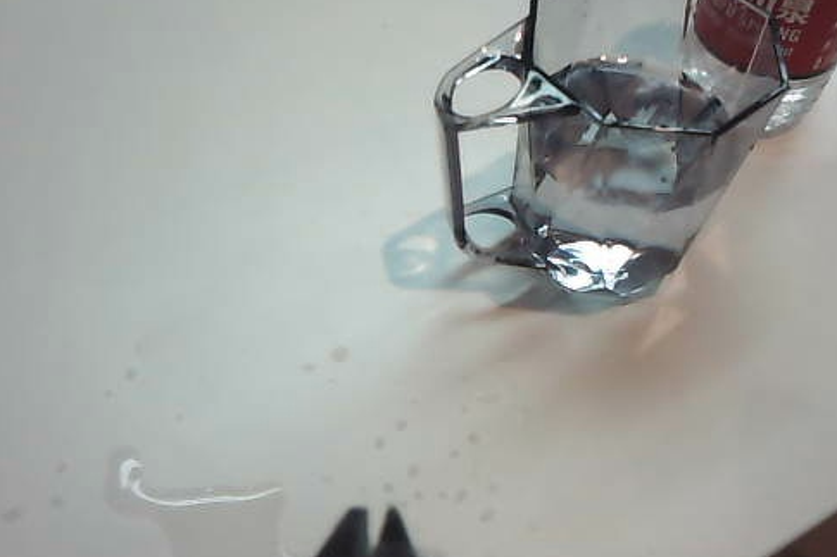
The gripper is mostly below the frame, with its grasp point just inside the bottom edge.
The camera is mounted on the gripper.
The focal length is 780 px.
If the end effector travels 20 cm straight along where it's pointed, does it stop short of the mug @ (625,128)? No.
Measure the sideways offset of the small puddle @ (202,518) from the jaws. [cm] Left 7.1 cm.
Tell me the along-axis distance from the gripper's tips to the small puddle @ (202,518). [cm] Approx. 11.0 cm.
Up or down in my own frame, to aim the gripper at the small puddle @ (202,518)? Down.
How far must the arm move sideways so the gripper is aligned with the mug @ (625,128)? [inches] Right 2.3 in.
